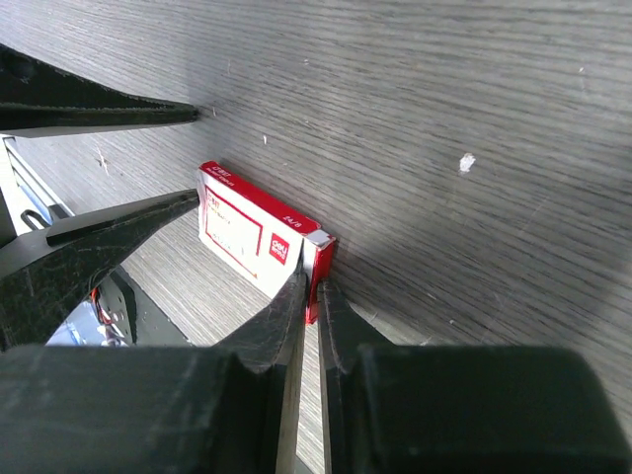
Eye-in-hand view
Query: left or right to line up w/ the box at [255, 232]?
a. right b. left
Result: b
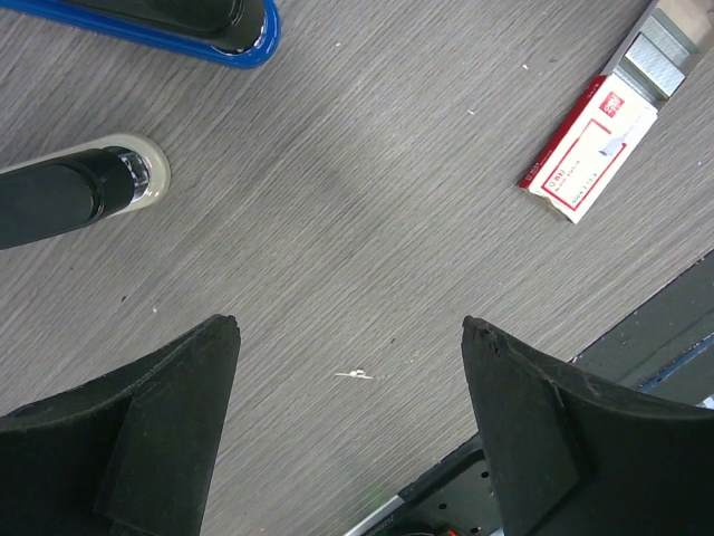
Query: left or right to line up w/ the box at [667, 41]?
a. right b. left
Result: a
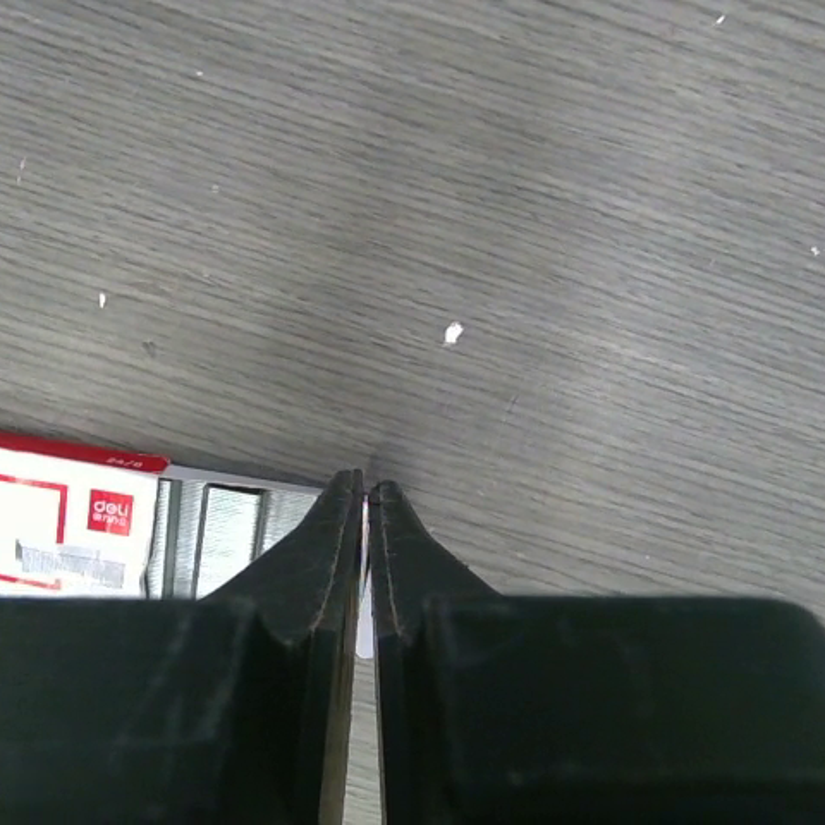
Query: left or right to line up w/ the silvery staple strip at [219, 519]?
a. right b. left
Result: b
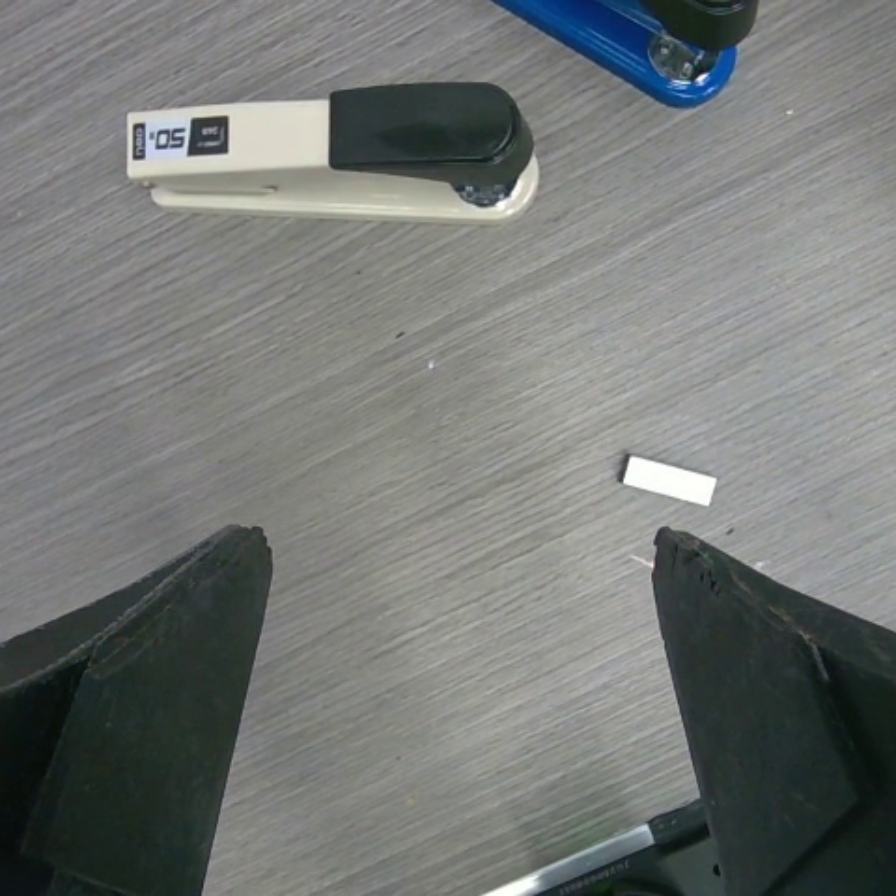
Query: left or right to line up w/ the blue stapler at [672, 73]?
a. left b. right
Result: b
